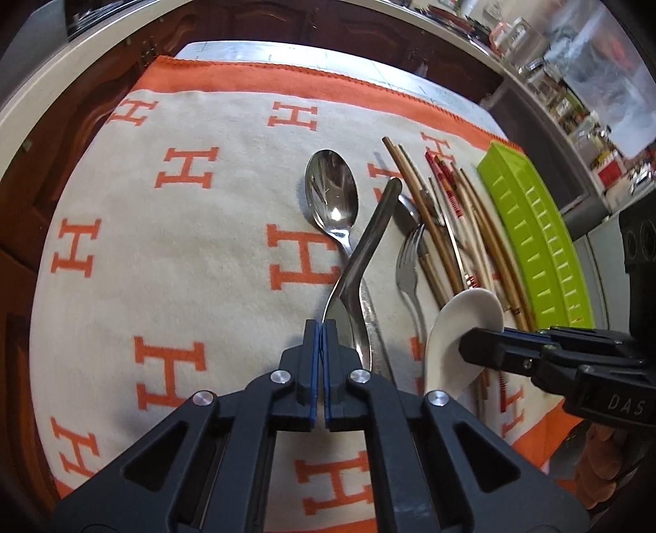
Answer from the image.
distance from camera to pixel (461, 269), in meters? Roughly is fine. 0.17 m.
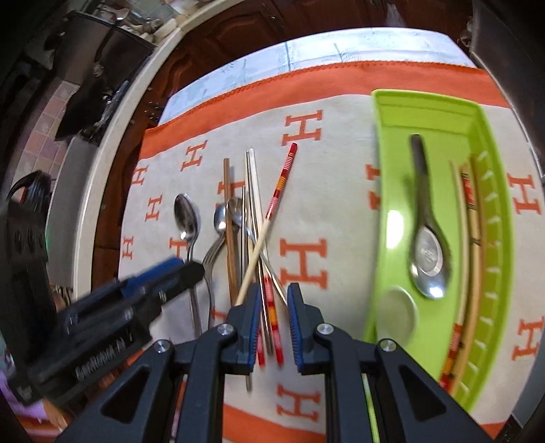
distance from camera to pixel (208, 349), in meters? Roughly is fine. 0.06 m.
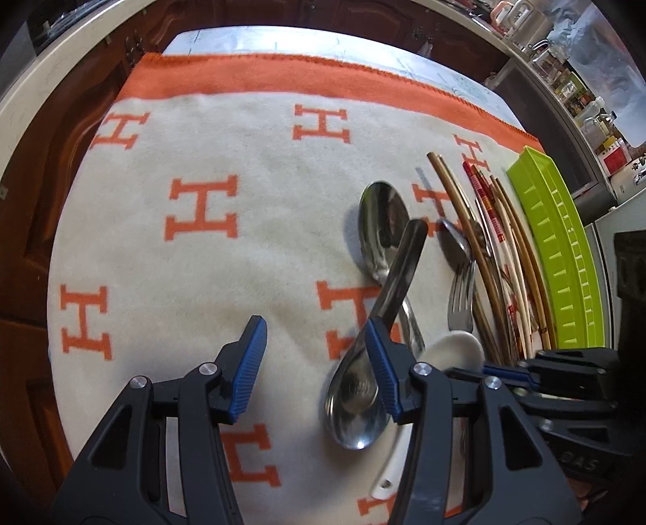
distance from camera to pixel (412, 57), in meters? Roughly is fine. 0.29 m.
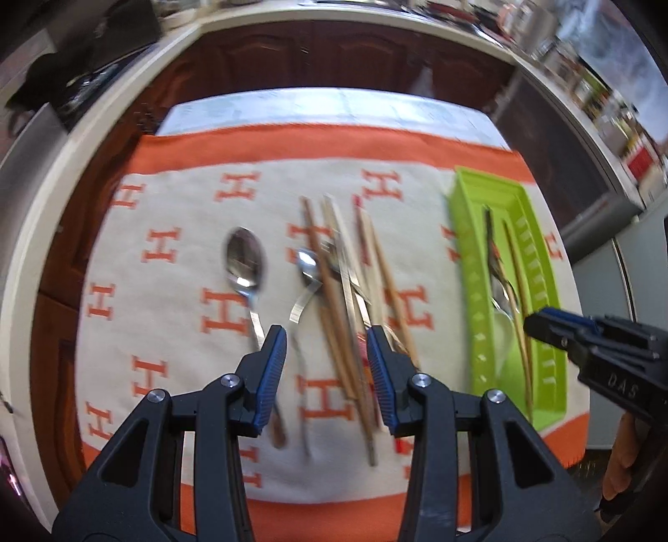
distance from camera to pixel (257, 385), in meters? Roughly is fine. 0.07 m.
